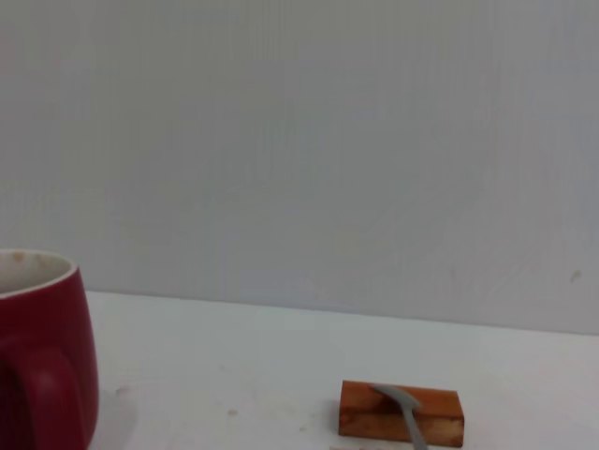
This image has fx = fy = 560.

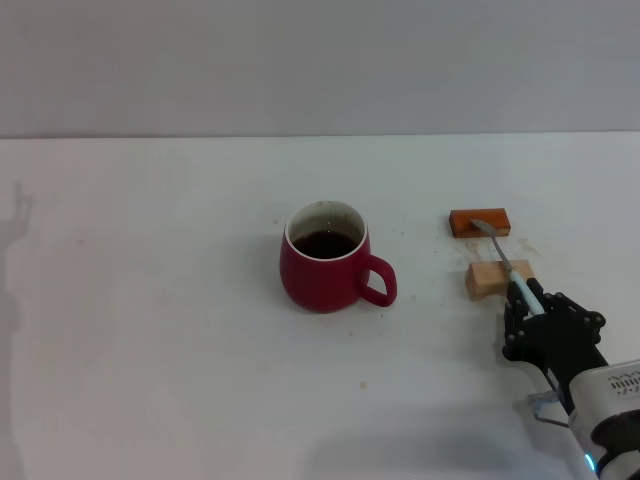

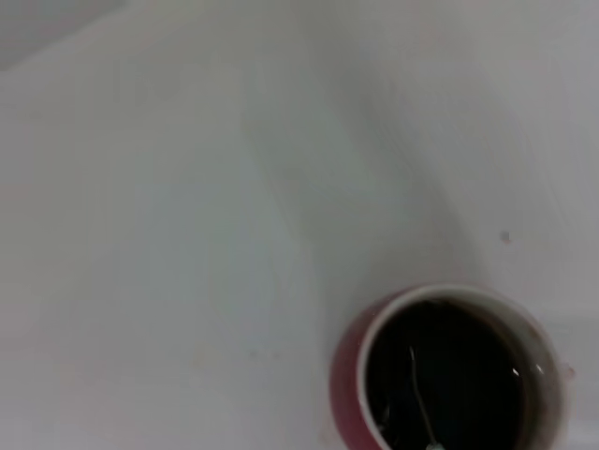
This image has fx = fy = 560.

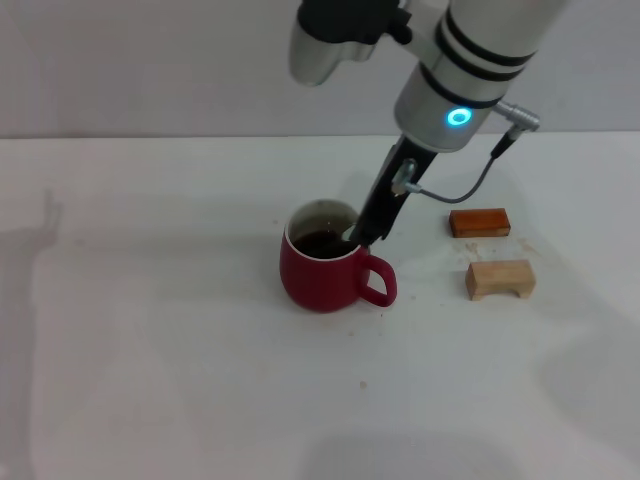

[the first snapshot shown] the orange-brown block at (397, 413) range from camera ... 279 mm.
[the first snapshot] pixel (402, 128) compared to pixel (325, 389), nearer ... Pixel (325, 389).
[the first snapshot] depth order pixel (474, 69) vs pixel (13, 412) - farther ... Pixel (474, 69).
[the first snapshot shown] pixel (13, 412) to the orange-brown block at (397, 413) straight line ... 169 mm.
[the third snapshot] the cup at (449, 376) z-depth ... 273 mm.
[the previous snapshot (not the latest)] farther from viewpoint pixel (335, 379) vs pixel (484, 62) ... Pixel (484, 62).
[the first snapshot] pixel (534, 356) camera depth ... 393 mm.
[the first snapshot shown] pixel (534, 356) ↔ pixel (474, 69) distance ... 203 mm.
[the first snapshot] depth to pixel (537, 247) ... 425 mm.
